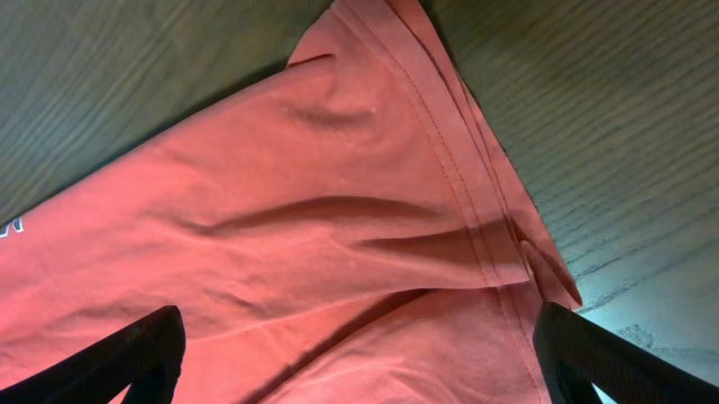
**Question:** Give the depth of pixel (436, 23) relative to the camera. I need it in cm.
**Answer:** 16.7 cm

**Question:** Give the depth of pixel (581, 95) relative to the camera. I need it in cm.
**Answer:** 15.9 cm

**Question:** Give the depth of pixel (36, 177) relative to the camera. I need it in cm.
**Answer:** 27.6 cm

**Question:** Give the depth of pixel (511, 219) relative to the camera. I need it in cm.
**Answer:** 18.1 cm

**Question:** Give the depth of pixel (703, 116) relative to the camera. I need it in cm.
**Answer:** 14.8 cm

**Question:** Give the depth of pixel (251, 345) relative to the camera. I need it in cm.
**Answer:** 25.7 cm

